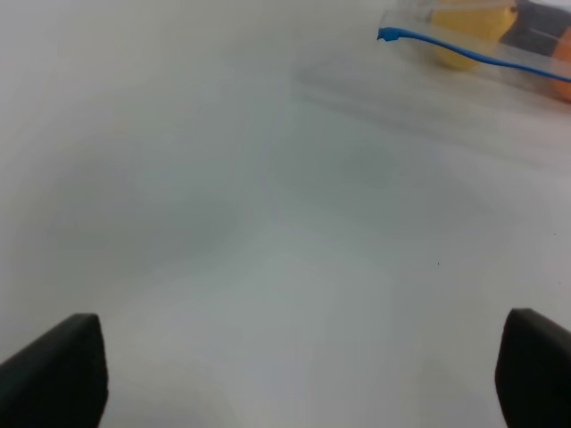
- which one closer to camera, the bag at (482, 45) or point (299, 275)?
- point (299, 275)
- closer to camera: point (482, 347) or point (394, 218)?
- point (482, 347)
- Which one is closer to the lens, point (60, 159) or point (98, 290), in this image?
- point (98, 290)
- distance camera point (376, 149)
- 43.7 centimetres
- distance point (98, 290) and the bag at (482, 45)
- 36.8 centimetres
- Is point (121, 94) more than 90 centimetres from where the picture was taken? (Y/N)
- N
